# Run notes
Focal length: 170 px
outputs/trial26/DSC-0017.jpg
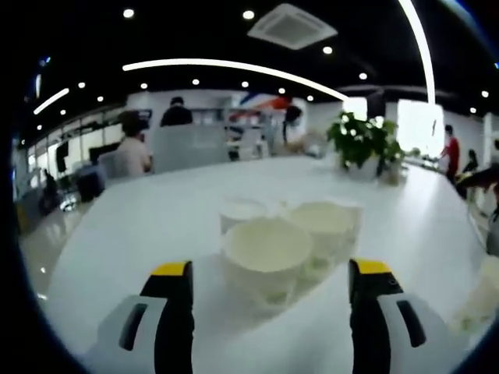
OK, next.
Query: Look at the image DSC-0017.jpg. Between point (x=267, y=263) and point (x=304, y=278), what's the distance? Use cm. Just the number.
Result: 7.7
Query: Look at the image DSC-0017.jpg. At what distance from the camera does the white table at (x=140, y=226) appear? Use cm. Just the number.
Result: 28.0
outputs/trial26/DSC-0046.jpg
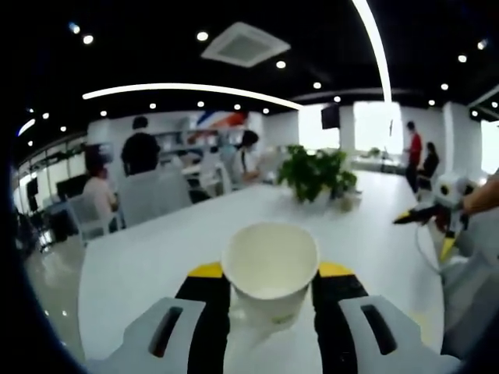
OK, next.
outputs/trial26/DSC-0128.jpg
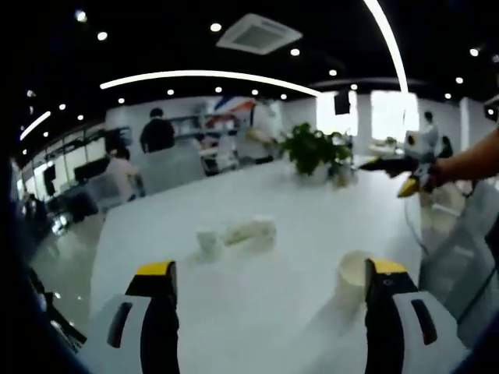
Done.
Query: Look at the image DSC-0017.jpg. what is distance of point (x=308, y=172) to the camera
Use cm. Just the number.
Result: 73.8
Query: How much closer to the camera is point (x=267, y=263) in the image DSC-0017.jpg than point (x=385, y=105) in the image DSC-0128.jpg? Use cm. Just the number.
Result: 370.2
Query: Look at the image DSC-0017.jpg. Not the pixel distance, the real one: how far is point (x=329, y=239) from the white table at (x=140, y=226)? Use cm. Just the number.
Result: 36.0
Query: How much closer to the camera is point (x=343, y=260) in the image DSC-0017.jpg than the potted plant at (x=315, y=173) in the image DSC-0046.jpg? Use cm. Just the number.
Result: 43.4
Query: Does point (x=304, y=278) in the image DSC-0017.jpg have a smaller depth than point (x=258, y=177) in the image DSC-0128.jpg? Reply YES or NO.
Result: YES
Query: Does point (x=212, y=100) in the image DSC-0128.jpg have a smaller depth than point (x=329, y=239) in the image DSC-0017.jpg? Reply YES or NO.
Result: NO
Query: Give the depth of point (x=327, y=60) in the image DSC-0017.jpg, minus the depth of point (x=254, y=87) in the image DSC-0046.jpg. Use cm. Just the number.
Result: -140.1
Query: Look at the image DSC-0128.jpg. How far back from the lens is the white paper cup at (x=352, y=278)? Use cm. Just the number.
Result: 19.1
